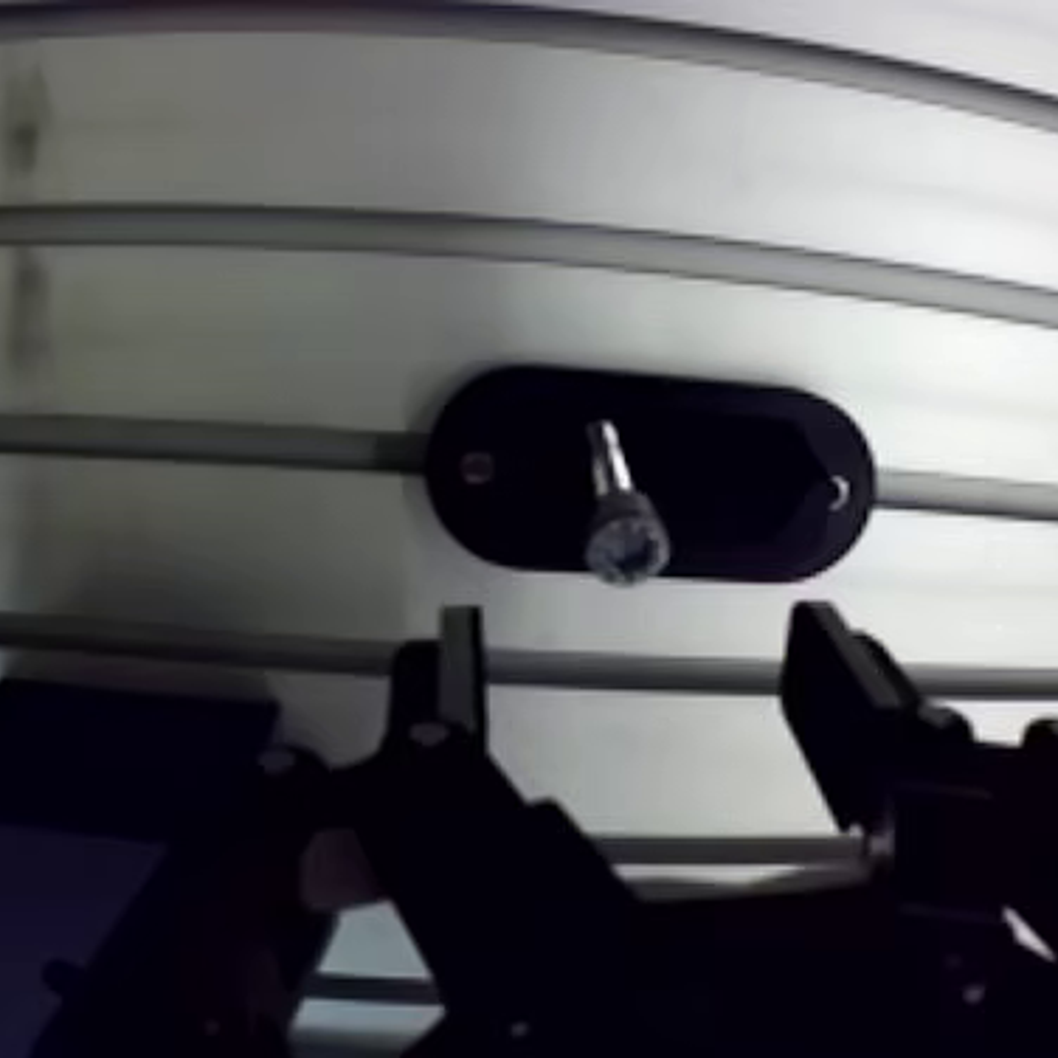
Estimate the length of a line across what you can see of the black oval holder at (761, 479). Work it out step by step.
True span ≈ 10.5 cm
Edge pixels: (423, 458), (874, 501)
Span in the image = √((874 − 423)² + (501 − 458)²) = 453 px
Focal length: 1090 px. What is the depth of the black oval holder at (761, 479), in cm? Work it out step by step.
Depth = focal length × true span ÷ span in the image = 1090 × 10.5 ÷ 453 = 25.3 cm
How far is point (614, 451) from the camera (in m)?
0.224
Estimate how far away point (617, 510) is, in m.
0.197
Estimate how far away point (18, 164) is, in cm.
22.7
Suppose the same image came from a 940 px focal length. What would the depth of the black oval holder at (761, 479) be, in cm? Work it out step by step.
Depth = focal length × true span ÷ span in the image = 940 × 10.5 ÷ 453 = 21.8 cm
